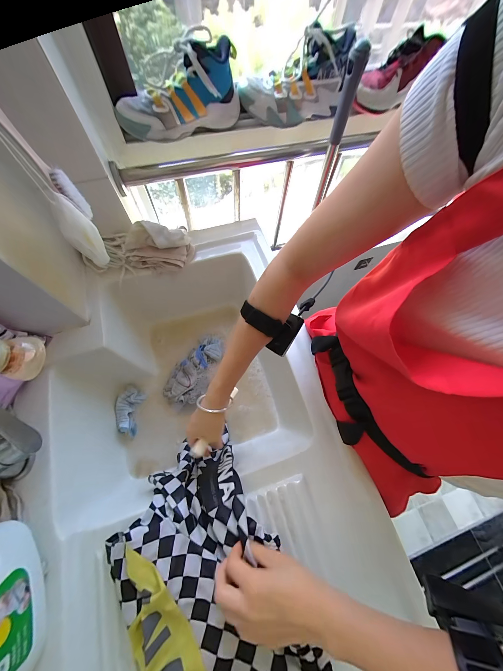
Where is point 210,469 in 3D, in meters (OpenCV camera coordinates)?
(-0.073, 0.241, 0.420)

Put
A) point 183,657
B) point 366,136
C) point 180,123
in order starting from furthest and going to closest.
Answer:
1. point 366,136
2. point 180,123
3. point 183,657

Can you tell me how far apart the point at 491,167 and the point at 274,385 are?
1.717 feet

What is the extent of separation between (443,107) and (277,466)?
44.5 centimetres

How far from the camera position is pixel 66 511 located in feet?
1.23

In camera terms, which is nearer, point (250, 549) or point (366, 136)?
point (250, 549)

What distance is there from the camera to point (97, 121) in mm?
414

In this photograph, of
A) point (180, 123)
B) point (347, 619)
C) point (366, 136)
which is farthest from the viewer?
point (366, 136)

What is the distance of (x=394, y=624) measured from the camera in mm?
230

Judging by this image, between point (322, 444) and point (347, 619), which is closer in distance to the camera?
point (347, 619)

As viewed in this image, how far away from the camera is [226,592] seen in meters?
0.27

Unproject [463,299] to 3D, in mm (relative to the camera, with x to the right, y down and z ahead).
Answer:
(160, -27, 177)

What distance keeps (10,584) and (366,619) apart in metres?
0.41

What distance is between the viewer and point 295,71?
1.547 ft

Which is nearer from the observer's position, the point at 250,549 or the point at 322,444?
the point at 250,549

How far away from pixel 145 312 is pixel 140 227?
0.21 meters

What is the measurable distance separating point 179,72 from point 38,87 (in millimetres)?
235

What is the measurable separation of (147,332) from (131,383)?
136 mm

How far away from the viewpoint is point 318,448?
402 mm

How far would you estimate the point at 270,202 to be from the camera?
979mm

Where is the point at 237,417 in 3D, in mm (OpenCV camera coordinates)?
(-34, 202, 575)

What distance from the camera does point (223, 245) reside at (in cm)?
55.5

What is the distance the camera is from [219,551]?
1.111ft
